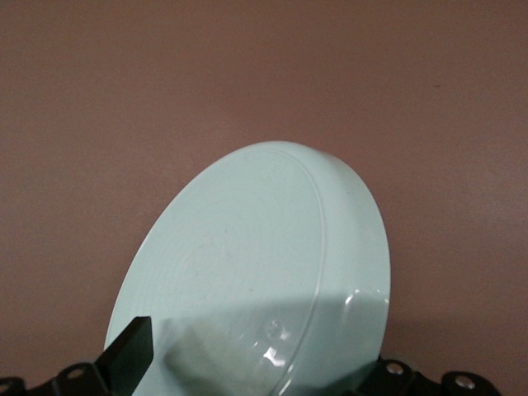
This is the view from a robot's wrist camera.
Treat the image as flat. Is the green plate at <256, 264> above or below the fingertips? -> above
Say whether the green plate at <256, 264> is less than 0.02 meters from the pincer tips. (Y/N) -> N
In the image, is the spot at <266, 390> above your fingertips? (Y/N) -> N
